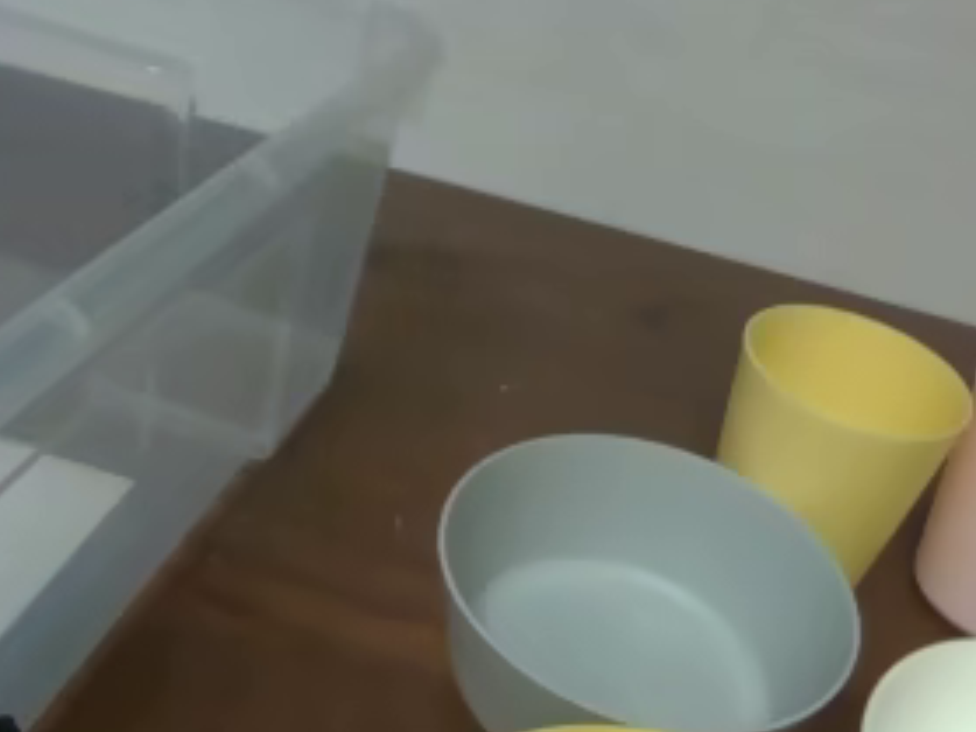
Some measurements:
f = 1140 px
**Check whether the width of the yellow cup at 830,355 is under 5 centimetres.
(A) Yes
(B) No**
B

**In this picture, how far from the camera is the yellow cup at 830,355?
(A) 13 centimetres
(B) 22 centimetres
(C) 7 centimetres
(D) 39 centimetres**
D

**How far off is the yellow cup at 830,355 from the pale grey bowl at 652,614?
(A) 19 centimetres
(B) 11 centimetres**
B

